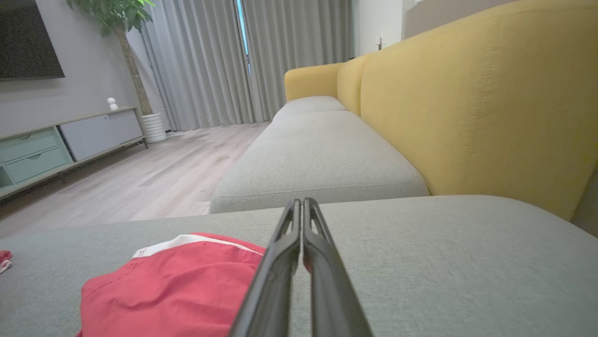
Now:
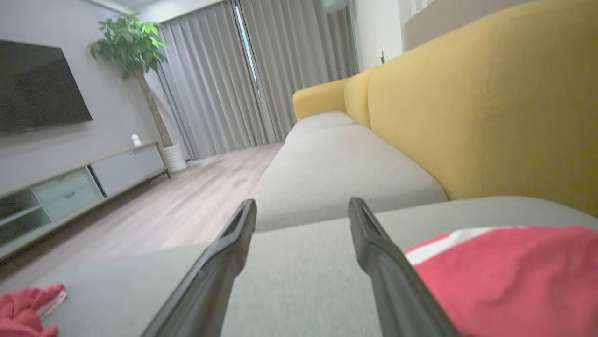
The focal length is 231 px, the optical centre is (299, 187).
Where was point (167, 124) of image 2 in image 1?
[148, 90]
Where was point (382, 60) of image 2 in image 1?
[379, 47]
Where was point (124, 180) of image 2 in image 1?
[96, 146]
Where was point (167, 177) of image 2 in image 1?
[144, 146]
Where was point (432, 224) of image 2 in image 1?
[413, 217]
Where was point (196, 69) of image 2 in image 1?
[183, 34]
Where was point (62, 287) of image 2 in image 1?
[7, 255]
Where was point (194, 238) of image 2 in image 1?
[167, 213]
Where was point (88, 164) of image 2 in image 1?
[57, 125]
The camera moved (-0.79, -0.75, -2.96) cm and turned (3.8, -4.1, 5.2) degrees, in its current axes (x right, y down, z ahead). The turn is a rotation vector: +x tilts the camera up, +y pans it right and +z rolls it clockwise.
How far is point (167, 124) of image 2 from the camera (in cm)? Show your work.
In image 1: (148, 90)
Lens distortion: small
Without the rotation = (148, 90) rotated by (-3.8, 4.1, -5.2) degrees = (167, 124)
Shift in x = 167 − 167 = 0 px, too small to triangulate
Depth by eye ≈ 349.5 cm
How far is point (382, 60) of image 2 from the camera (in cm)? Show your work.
In image 1: (379, 47)
Lens distortion: small
Without the rotation = (379, 47) rotated by (-3.8, 4.1, -5.2) degrees = (382, 57)
Shift in y = 57 − 60 = -3 px, too small to triangulate
Depth by eye ≈ 200.6 cm
